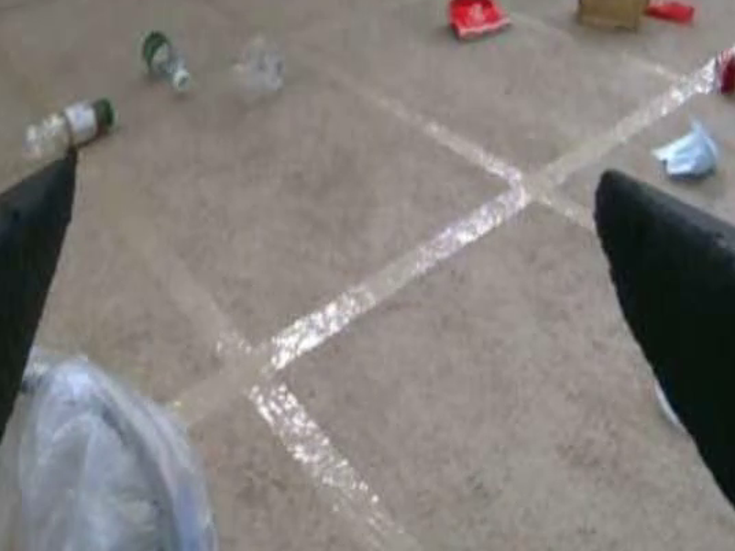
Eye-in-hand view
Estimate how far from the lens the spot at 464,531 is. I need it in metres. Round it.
About 0.67 metres.
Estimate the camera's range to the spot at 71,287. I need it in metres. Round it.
About 0.87 metres.
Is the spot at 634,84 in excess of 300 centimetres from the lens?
No.
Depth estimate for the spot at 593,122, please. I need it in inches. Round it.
About 50 inches.
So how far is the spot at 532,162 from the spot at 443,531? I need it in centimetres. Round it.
About 63 centimetres.
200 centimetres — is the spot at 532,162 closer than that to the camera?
Yes.
